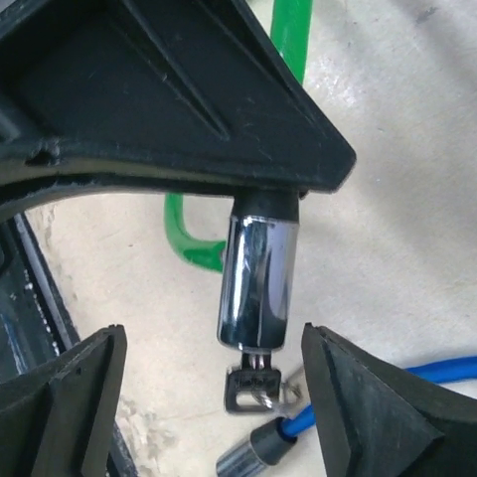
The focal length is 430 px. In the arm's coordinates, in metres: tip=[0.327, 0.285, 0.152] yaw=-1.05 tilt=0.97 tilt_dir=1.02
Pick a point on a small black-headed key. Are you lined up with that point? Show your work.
Small black-headed key: pixel (250, 386)
Where the gripper would land, going straight down: (346, 285)
Gap right in the image ≈ 0.017 m (measured parallel to the ground, though from here the point appears left of the landing spot)
Gap up in the image ≈ -0.018 m
Image right, in the arm's axes = (cos(yaw), sin(yaw)) = (cos(-1.05), sin(-1.05)) = (0.498, -0.867)
Image up, in the arm's axes = (-sin(yaw), cos(yaw)) = (0.867, 0.498)
Move = gap right × image right + gap up × image up = 0.017 × (0.498, -0.867) + (-0.018) × (0.867, 0.498) = (-0.007, -0.024) m
Goal = tip + move = (0.327, 0.285) + (-0.007, -0.024) = (0.320, 0.261) m
Length of the move = √((-0.007)² + (-0.024)²) = 0.025 m
Lined up (within 0.02 m)? 0.025 ≥ 0.02, so no
